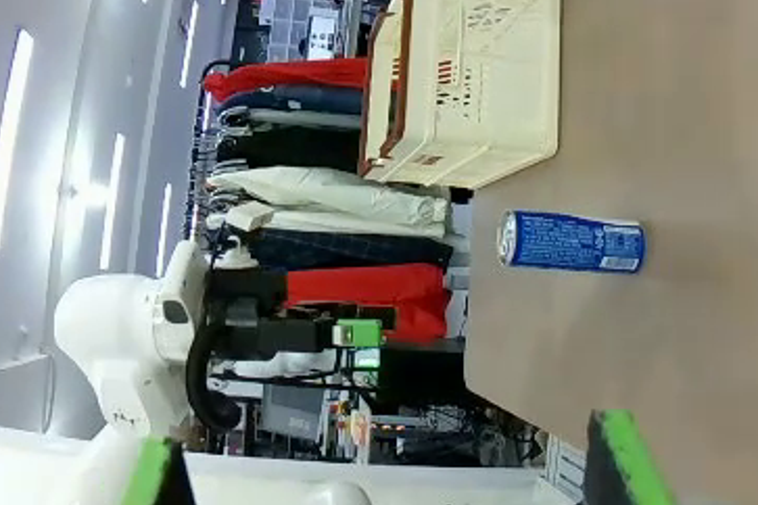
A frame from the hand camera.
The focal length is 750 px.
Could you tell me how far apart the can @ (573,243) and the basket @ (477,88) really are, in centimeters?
29.7cm.

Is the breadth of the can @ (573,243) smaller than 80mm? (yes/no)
Yes.

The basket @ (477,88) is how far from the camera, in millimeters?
910mm.

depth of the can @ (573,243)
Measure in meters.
0.681m.

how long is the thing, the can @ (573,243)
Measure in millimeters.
139mm.

